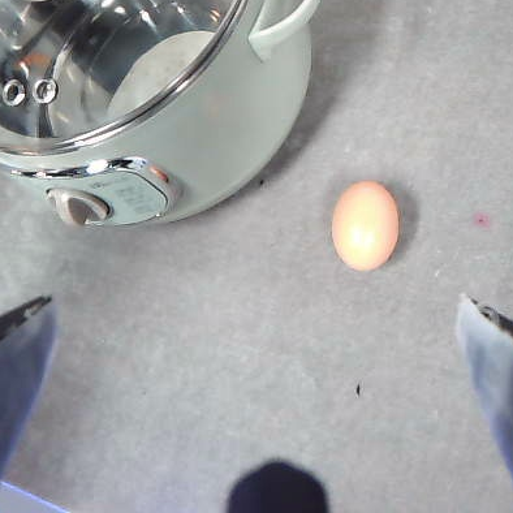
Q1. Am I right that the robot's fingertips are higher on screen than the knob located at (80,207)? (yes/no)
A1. No.

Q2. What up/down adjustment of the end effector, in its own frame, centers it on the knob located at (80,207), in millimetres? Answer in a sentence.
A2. In the tool frame, the vertical correction needed to align with the knob located at (80,207) is 68mm down.

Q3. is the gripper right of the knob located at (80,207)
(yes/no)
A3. yes

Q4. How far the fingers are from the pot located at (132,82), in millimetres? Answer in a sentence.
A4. From the end effector fingertips to the pot located at (132,82) it is 394mm.

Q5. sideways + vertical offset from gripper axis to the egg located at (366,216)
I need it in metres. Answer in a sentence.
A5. The sideways and vertical offset from the gripper's axis to the egg located at (366,216) is 0.061m to the right and 0.071m down.

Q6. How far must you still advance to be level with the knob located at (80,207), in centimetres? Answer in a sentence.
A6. For the fingertips to be even with the knob located at (80,207), the arm must advance 23.0cm.

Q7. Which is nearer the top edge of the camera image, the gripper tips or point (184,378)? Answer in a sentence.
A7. The gripper tips are nearer the top of the camera image than point (184,378).

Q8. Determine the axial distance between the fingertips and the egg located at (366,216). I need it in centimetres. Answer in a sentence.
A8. Moving straight along its axis, the tool tip reaches the level of the egg located at (366,216) after 22.3cm.

